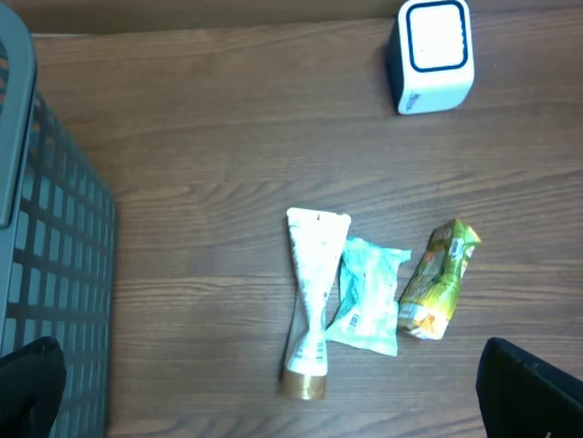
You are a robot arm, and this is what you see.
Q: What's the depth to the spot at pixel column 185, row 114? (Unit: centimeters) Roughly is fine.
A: Around 55 cm.
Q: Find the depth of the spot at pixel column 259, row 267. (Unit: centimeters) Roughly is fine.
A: 49 cm from the camera.
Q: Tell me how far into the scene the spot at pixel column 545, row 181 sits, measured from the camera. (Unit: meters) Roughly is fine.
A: 0.53 m from the camera.
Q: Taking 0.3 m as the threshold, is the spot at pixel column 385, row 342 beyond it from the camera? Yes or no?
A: yes
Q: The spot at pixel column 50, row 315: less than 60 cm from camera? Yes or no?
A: yes
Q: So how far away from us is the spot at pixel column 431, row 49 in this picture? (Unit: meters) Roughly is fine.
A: The depth is 0.50 m.
